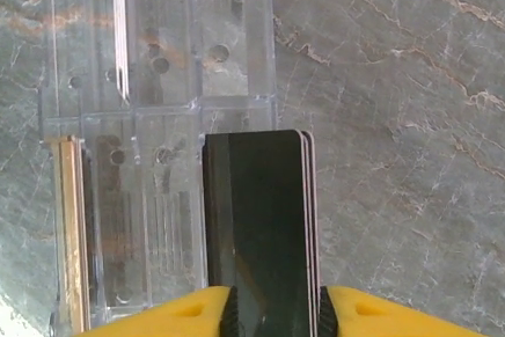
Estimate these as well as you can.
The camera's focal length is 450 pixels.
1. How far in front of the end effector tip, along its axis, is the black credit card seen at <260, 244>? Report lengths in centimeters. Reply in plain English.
In the pointing direction, the distance still to close between the jaws and the black credit card seen at <260, 244> is 3.9 centimetres.
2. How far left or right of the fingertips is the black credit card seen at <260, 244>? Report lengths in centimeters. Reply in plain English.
Centering the tool tip on the black credit card seen at <260, 244> calls for a sideways translation of 0.5 centimetres to the left.
